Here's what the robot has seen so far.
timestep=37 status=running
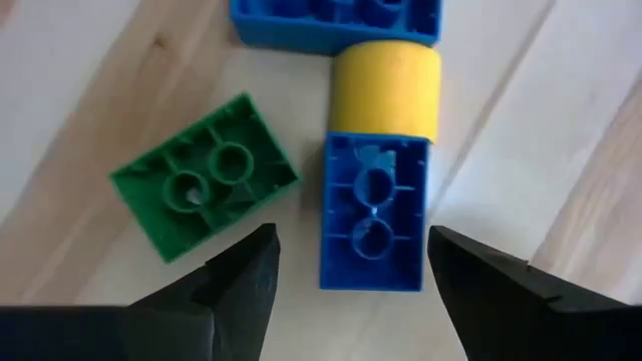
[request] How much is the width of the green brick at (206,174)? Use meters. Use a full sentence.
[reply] In reality, the green brick at (206,174) is 0.032 m wide.
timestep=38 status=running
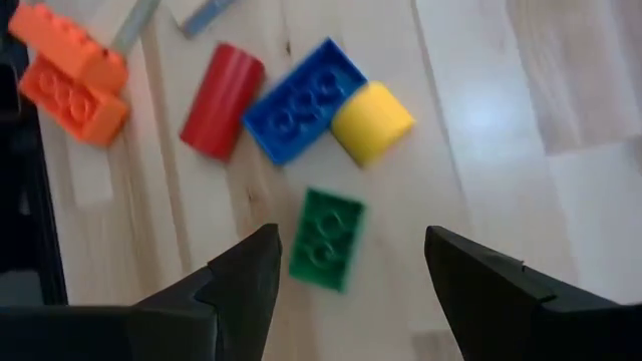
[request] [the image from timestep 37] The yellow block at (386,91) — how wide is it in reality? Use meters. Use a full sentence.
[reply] The true width of the yellow block at (386,91) is 0.037 m.
